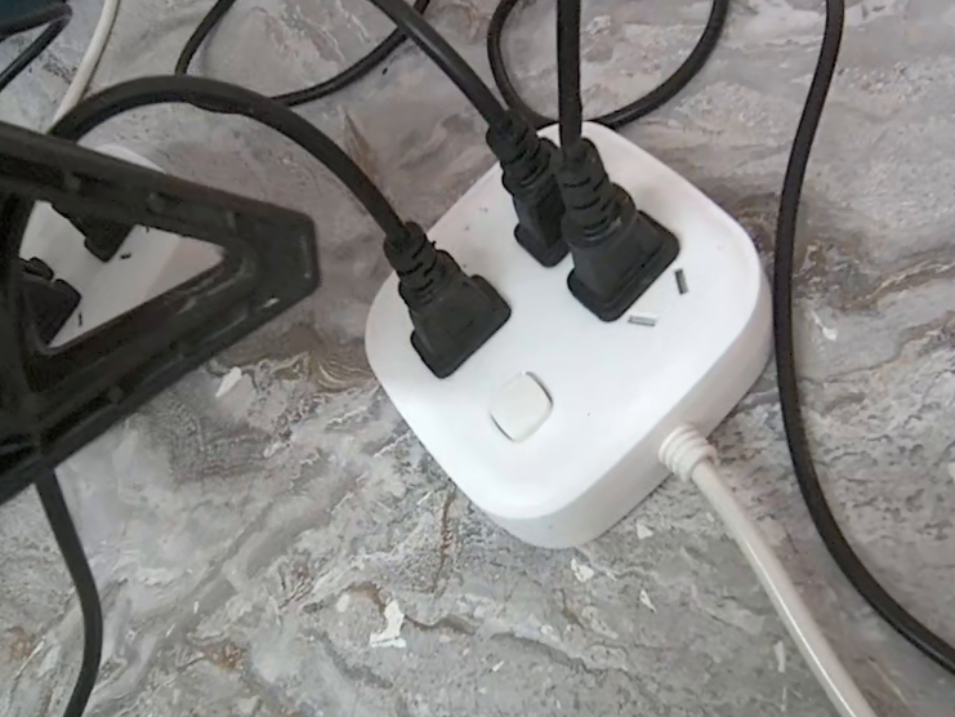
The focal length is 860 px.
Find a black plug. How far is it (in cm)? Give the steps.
Pixel: (455, 307)
Edge pixels: (384, 247), (479, 347)
Size in the image = sqrt((479 - 384)**2 + (347 - 247)**2) = 138 px
True size ~ 3.8 cm
Depth = focal length * true size / size in the image = 860 * 3.8 / 138 = 23.7 cm
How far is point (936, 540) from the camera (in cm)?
20.3
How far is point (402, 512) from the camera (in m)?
0.272
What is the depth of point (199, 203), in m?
0.181
